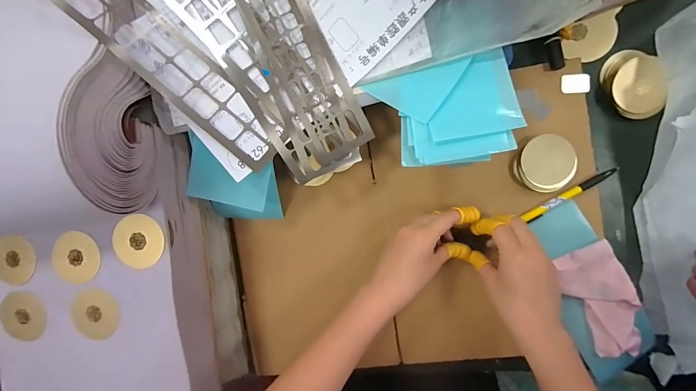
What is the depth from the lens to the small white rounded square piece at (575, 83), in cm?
38.4
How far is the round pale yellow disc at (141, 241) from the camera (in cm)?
35.2
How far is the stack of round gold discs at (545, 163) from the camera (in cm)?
39.0
